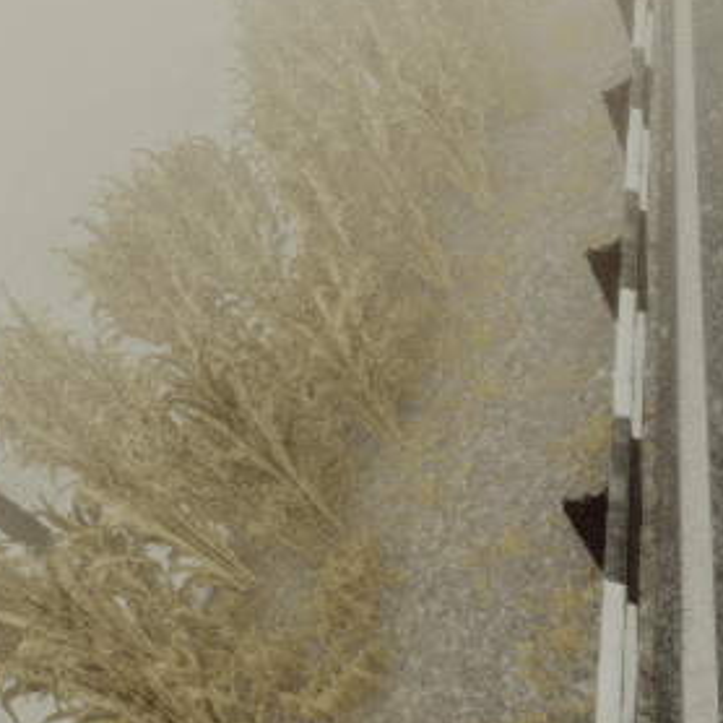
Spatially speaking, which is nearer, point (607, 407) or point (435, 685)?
point (435, 685)

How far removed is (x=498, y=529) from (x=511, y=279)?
8.50 ft

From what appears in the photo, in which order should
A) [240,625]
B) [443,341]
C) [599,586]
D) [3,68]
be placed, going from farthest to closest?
1. [3,68]
2. [443,341]
3. [240,625]
4. [599,586]

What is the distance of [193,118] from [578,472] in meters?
13.0

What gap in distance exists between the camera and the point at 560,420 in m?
6.04

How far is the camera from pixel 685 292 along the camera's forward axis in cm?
607

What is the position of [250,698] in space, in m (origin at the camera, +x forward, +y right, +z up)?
(5.73, -0.76, -2.29)

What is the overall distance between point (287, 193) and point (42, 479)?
5085 mm

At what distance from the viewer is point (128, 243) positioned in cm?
909

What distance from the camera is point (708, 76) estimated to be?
7730mm

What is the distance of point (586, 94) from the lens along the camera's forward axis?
8931mm

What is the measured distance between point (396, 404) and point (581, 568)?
234 cm

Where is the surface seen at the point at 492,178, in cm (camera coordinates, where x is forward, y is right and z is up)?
(872, 137, 194)

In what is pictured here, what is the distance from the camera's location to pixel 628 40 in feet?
30.3

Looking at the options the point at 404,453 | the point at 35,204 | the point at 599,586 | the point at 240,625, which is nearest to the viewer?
the point at 599,586

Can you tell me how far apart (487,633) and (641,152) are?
3552 mm

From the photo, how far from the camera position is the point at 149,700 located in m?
4.20

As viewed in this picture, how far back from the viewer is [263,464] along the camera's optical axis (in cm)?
583

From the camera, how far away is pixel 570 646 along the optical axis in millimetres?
4762

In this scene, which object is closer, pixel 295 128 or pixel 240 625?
pixel 240 625

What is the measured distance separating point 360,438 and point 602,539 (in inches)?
111

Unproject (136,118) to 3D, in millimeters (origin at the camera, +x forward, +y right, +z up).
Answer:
(18621, -5138, 5556)

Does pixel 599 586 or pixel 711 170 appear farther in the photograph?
pixel 711 170
